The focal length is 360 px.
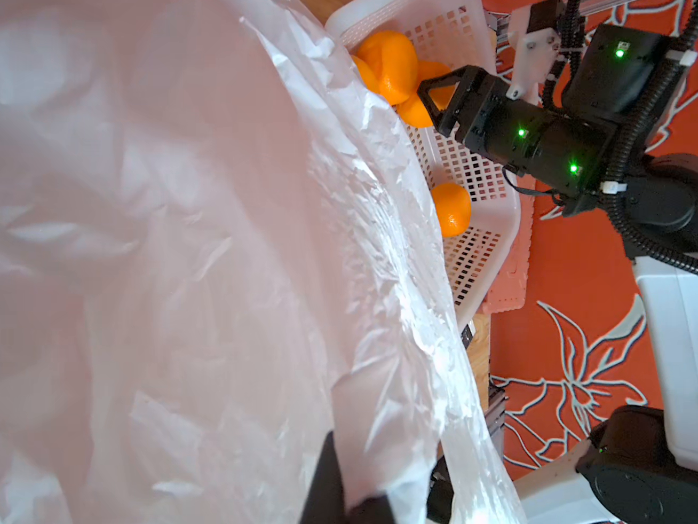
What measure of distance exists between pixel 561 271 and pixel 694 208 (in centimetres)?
48.0

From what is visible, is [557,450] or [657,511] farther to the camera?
[557,450]

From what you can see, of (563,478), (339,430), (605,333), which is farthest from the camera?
(605,333)

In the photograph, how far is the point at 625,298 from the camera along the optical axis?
643 millimetres

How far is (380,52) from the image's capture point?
37.2 centimetres

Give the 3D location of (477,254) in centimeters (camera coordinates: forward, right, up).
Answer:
(52.3, 18.7, 1.2)

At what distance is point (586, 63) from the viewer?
27.8 cm

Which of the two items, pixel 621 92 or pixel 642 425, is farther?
pixel 642 425

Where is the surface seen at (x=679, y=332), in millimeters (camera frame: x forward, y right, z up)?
(282, 256, -51)

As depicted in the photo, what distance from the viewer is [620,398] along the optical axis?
2.199 feet

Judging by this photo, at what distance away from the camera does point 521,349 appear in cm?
79.1

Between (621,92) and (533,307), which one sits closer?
(621,92)

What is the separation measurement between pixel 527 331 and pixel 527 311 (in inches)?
1.68

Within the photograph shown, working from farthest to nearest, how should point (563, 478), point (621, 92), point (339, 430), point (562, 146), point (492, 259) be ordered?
point (492, 259) > point (563, 478) > point (562, 146) > point (621, 92) > point (339, 430)

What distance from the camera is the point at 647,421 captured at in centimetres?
35.4

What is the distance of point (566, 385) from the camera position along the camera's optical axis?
2.412 ft

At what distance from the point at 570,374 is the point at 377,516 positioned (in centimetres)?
80.7

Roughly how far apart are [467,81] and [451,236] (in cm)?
23.4

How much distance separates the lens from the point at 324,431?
10.40 inches

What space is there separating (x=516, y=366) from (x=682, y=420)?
522mm

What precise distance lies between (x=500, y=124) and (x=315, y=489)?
336mm

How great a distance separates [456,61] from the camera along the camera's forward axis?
0.451 m

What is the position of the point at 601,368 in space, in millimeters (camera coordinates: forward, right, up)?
(686, 473, -185)
